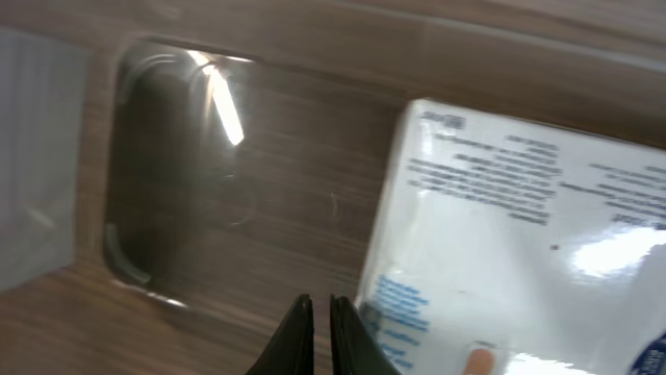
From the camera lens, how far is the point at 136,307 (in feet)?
0.521

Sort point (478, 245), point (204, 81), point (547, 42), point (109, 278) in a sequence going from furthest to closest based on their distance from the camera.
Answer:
point (109, 278) > point (204, 81) > point (547, 42) > point (478, 245)

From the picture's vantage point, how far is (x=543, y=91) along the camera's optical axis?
11.6 centimetres

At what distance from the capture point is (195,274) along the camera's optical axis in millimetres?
151

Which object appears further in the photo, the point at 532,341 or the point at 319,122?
the point at 319,122

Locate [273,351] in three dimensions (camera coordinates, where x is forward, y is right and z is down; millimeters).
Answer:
(62, -10, 30)

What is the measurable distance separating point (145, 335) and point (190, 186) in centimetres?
7.9

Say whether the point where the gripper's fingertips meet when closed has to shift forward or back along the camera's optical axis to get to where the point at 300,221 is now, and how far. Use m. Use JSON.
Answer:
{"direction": "forward", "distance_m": 0.043}

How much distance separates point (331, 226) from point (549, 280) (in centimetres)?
7.7

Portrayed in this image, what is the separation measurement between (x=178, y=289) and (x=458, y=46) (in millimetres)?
153

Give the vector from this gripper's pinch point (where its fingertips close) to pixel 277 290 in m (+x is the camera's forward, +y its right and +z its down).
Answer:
(0.050, -0.022, 0.010)

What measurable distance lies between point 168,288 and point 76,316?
5.5 centimetres

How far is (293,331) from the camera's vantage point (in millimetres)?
69

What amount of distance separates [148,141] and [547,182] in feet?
0.476

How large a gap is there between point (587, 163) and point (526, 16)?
0.213 ft

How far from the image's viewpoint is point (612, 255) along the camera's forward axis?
0.078 meters

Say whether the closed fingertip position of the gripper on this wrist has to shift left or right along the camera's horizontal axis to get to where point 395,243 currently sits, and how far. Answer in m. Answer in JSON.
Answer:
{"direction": "right", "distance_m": 0.017}

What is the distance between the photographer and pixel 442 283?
85 millimetres

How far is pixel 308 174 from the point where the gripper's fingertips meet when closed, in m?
0.056

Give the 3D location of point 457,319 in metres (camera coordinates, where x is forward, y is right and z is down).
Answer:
(0.086, 0.033, 0.034)

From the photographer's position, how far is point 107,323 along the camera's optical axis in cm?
16.3

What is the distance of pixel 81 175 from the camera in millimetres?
152

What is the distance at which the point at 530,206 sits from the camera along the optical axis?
79mm

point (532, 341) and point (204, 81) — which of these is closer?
point (532, 341)

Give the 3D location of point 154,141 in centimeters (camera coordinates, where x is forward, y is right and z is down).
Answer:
(14.3, -7.4, -1.9)

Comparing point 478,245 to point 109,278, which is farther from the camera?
point 109,278

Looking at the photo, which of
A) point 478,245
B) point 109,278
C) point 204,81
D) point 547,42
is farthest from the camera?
point 109,278
